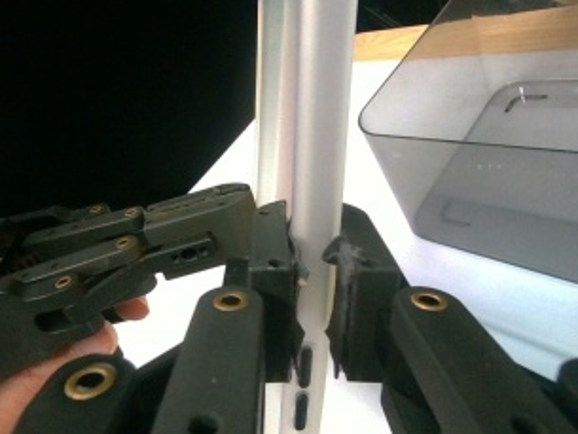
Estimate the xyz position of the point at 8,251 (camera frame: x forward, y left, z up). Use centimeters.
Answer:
(15.7, 11.2, -1.4)

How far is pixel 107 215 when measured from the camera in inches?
6.75

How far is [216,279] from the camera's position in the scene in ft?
1.200

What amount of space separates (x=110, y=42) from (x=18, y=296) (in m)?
0.821

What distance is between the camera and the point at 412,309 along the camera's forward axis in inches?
2.86

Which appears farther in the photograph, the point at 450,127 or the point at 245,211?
the point at 450,127

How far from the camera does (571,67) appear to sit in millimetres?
325

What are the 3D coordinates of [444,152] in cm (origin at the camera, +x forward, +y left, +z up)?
(20.3, -7.5, 3.1)

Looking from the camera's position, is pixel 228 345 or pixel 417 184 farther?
pixel 417 184

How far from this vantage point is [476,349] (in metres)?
0.063

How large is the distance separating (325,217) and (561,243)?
17.0cm

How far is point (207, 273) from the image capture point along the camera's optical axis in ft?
1.238

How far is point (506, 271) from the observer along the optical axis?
24.6 centimetres

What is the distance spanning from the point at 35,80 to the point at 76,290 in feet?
2.514

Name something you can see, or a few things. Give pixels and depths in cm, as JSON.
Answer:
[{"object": "box", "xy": [546, 179], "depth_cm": 17.9}]

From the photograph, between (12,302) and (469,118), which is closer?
(12,302)

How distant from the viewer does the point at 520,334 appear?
0.221 meters

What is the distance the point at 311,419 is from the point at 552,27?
336 mm
